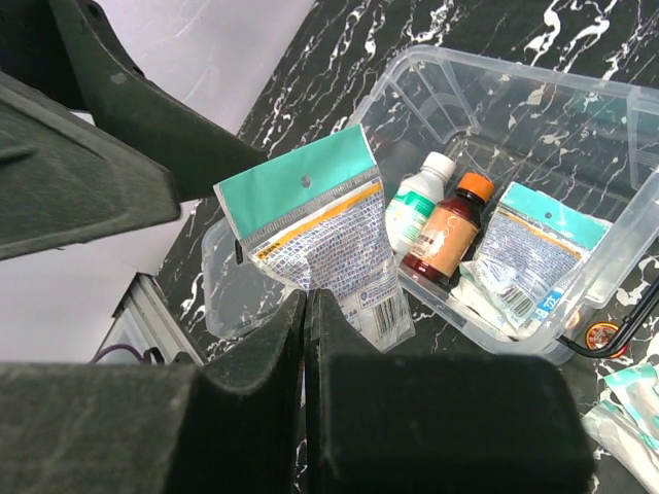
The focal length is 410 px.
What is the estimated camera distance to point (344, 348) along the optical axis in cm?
8.8

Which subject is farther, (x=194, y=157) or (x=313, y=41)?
(x=313, y=41)

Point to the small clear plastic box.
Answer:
(515, 72)

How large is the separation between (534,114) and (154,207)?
290 mm

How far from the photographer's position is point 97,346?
72.5 centimetres

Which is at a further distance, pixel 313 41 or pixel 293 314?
pixel 313 41

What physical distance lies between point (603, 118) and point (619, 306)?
13.7cm

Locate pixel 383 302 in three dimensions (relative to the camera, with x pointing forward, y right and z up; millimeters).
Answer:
(183, 24, -23)

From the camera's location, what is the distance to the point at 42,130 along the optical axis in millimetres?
93

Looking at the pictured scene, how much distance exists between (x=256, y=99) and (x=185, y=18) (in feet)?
0.490

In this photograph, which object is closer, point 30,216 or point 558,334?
point 30,216

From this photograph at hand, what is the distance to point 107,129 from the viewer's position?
18.3cm

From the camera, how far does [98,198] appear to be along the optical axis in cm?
9.6

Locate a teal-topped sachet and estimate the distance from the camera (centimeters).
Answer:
(320,232), 15.4 centimeters

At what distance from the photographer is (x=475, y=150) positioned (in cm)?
39.8

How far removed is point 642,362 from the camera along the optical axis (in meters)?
0.271

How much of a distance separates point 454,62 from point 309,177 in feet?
0.674

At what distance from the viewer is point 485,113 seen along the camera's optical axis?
0.348m

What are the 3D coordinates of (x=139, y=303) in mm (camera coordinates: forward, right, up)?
(692, -328, -90)
